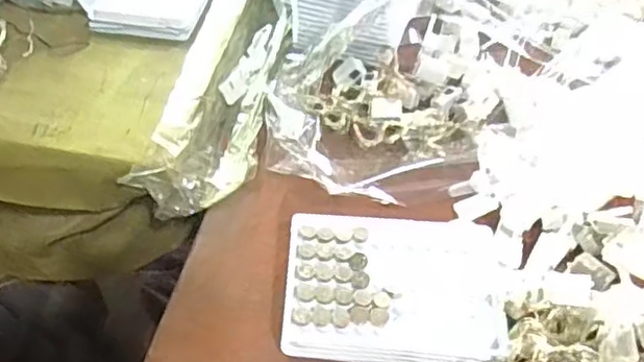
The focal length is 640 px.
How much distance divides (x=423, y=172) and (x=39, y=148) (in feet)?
0.966

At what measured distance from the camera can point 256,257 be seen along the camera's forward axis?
1.504 feet

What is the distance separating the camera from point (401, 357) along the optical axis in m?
0.382

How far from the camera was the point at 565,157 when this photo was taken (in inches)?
20.55

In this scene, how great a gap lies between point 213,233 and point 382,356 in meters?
0.160

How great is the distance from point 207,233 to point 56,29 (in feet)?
0.893

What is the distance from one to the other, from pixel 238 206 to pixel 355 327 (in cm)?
15.3

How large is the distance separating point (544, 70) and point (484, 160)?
0.133 m

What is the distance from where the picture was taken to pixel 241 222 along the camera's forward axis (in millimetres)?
479

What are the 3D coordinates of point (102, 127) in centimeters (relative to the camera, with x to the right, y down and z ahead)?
(-17.4, -4.1, 48.8)

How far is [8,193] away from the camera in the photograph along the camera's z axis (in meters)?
0.480

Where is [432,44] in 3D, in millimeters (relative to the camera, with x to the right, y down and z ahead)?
(99, -125, 631)

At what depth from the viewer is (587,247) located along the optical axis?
0.465m

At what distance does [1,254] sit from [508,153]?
47.5 cm

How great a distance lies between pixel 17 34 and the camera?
0.570 metres

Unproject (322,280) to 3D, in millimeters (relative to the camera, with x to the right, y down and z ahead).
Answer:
(-2, 63, 401)

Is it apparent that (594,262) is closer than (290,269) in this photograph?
No

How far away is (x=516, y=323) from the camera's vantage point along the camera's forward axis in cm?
38.0

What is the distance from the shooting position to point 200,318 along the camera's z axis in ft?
1.358
